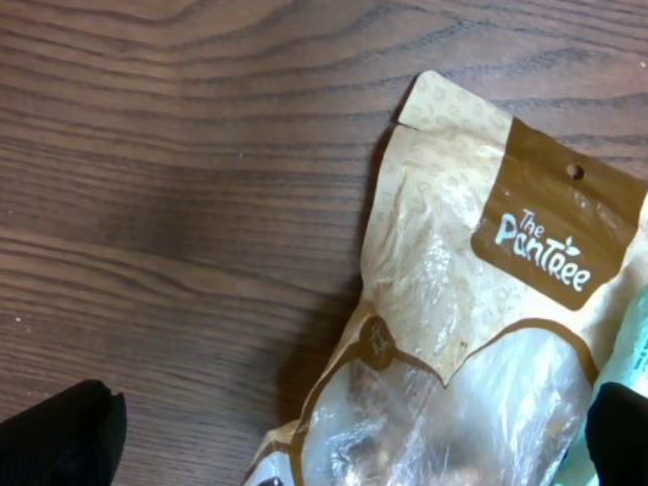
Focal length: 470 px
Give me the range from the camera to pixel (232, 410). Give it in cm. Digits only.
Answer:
22.5
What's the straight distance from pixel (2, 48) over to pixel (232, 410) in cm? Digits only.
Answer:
18.8
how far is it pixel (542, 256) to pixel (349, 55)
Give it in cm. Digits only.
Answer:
11.4
